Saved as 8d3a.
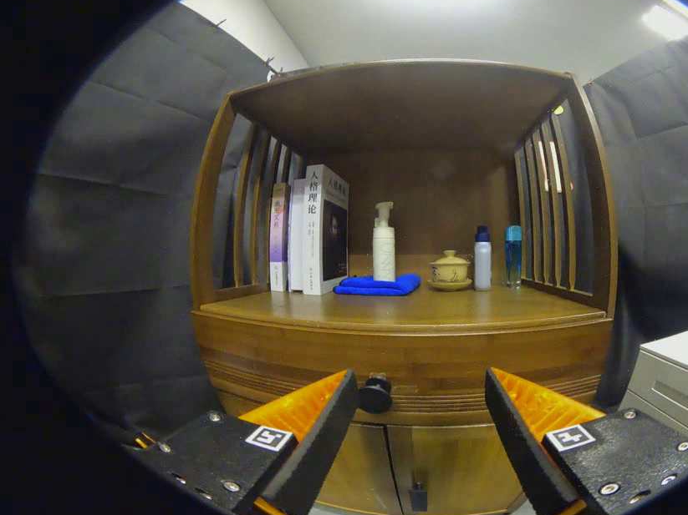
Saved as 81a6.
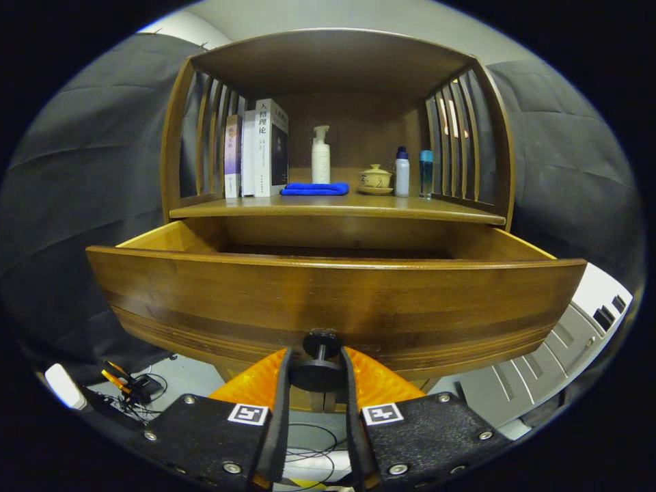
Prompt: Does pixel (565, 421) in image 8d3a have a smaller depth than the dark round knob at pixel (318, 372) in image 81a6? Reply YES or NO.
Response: YES

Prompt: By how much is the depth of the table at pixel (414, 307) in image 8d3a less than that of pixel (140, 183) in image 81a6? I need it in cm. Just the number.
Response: 28

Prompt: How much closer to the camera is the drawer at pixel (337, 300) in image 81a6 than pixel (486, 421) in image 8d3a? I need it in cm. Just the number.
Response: 10

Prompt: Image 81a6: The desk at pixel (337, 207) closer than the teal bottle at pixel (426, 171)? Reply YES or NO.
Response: YES

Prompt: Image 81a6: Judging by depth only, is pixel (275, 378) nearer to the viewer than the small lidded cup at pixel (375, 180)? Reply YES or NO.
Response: YES

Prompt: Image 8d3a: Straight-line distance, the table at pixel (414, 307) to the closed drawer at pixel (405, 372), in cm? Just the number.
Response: 12

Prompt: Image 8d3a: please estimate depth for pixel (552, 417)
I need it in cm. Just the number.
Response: 6

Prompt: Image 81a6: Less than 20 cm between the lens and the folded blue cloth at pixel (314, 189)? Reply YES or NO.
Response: NO

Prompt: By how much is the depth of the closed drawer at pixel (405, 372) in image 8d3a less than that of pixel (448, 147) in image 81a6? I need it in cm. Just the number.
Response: 16

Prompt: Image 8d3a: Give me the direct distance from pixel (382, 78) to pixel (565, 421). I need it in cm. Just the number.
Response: 45

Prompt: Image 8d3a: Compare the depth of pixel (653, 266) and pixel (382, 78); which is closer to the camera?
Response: pixel (382, 78)

